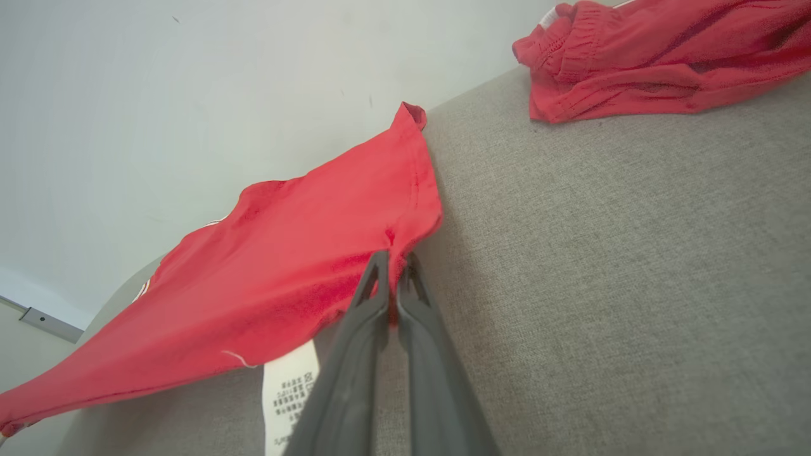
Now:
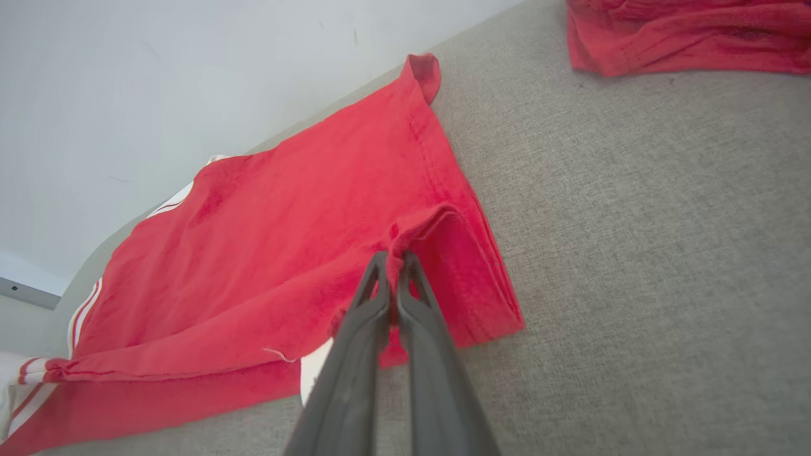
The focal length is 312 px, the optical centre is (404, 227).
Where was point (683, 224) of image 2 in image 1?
[599, 220]
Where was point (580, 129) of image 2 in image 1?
[532, 160]
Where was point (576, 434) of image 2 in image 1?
[514, 370]
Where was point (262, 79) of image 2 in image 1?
[294, 137]
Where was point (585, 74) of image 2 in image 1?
[539, 123]
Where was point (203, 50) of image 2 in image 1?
[248, 113]
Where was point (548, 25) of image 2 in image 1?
[517, 89]
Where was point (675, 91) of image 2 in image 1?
[602, 130]
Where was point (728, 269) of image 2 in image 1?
[629, 248]
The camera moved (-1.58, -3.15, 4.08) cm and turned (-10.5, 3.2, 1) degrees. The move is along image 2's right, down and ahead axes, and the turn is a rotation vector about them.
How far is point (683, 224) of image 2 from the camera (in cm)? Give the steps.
Match in image 1: (599, 220)
Lens distortion: too large to triangulate
Depth by eye: about 11.1 cm
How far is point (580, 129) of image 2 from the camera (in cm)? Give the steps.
Match in image 1: (532, 160)
Lens distortion: small
Without the rotation = (532, 160) rotated by (10.5, -3.2, -1) degrees = (517, 97)
Parallax in x = 517 - 580 = -63 px
Pixels from centre = 517 - 404 = 113 px
Depth = (focal length * move right - pixels from centre * move ahead) / parallax = (312 * (-1.58) - 113 * 4.08) / (-63) = (-492.96 - 461.04) / (-63) = -954 / (-63) = 15.1 cm
